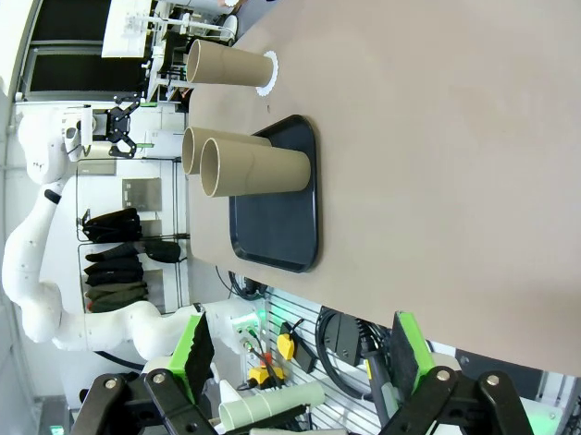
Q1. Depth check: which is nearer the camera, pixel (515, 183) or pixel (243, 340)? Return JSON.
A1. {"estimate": "pixel (515, 183)"}

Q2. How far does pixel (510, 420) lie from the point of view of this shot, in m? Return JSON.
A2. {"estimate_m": 0.067}

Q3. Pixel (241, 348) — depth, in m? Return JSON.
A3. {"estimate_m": 0.987}

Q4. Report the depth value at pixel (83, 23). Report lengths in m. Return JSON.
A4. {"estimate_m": 3.204}

